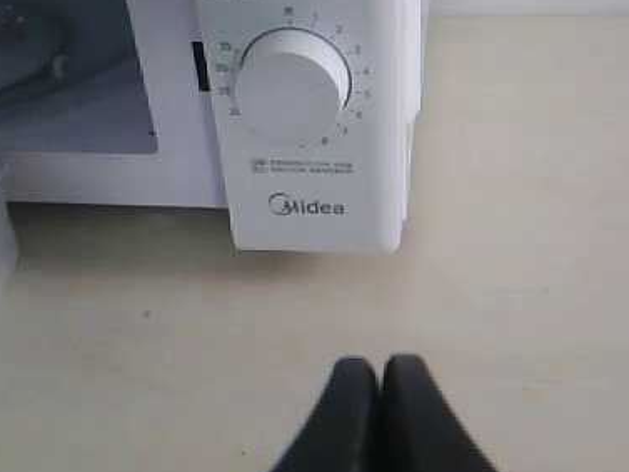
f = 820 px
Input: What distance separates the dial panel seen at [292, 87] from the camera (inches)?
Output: 12.8 inches.
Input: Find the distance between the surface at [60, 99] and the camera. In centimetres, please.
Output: 47.7 centimetres.
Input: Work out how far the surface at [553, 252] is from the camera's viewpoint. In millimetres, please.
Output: 407 millimetres.
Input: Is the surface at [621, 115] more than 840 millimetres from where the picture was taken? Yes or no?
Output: No.
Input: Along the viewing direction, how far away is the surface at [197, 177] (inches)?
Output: 16.6 inches.
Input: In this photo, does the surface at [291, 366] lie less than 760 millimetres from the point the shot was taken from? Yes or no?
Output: Yes.
